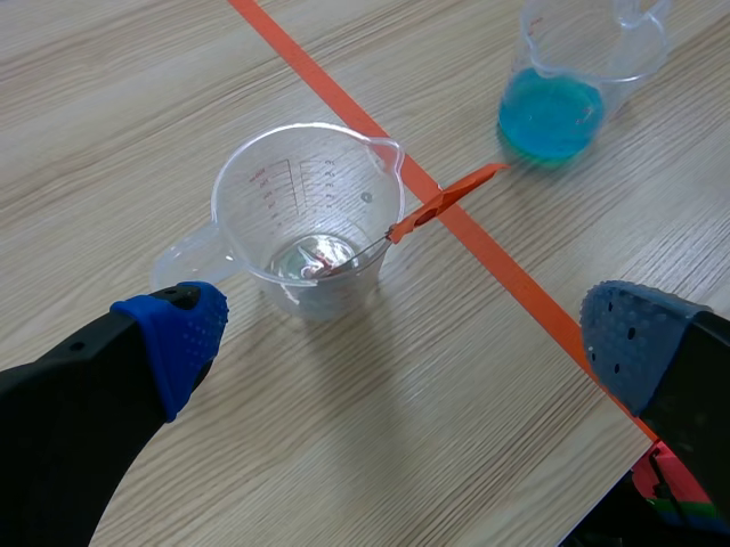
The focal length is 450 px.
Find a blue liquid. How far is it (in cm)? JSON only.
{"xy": [551, 116], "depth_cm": 31.0}
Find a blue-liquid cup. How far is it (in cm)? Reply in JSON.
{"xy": [586, 51], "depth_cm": 33.6}
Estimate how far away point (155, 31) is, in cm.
39.9
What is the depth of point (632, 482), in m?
0.28
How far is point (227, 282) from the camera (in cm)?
29.9
